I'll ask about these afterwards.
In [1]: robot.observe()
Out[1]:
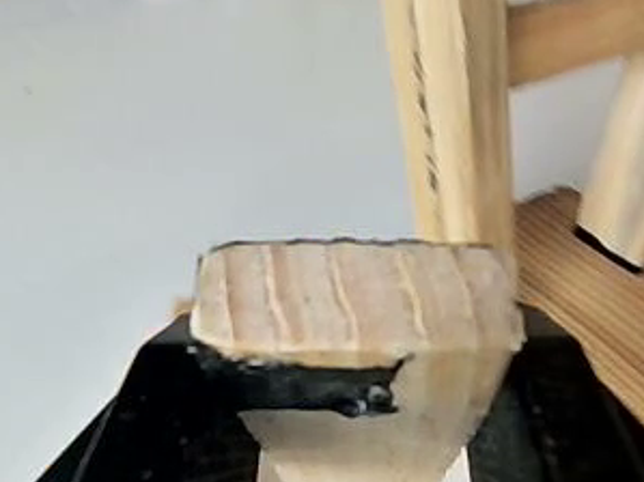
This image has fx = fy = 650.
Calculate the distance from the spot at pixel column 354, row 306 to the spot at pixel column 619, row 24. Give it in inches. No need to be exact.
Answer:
8 in
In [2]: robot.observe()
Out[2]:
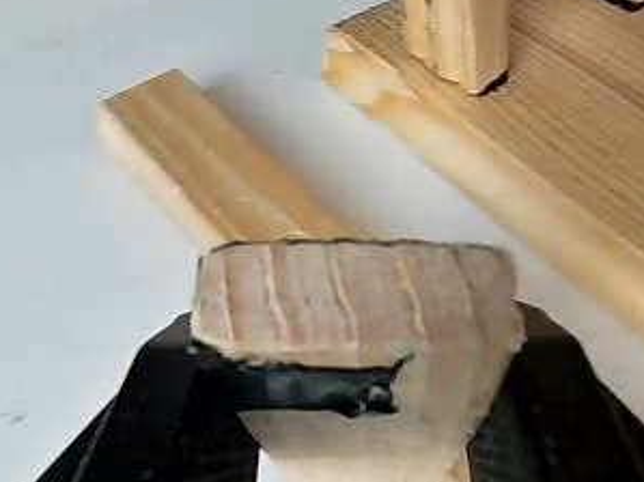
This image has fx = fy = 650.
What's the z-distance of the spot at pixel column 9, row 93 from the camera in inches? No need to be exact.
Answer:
10 in
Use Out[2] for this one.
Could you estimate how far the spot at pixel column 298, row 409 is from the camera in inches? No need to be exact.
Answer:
3 in
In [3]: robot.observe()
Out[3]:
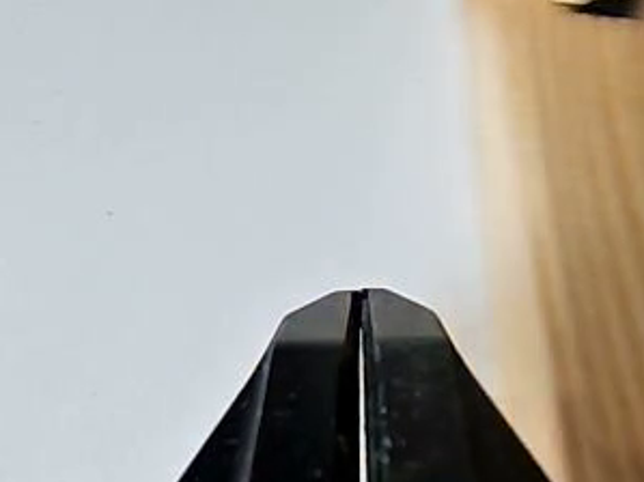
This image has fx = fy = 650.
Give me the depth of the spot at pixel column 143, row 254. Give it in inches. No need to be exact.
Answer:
5 in
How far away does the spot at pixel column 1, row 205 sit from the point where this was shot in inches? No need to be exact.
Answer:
5 in
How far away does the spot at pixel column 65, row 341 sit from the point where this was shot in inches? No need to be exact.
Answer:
4 in
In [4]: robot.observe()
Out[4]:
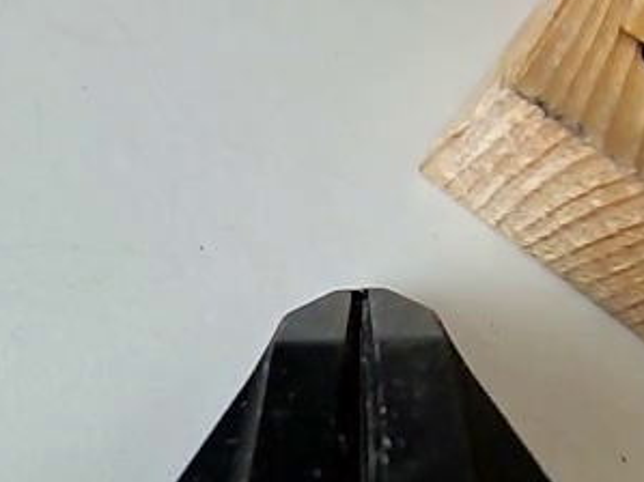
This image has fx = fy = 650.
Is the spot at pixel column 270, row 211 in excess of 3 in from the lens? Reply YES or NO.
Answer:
YES
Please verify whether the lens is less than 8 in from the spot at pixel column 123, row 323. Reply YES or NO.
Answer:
YES
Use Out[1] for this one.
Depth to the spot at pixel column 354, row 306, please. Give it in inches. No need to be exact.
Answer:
3 in
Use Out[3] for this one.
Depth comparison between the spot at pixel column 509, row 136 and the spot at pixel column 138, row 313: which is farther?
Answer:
the spot at pixel column 509, row 136
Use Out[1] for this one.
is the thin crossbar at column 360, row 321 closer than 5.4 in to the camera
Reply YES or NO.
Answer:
YES
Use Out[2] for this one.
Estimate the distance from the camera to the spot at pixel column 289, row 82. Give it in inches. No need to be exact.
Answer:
11 in
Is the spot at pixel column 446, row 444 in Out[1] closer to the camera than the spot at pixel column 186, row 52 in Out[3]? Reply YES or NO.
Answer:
YES
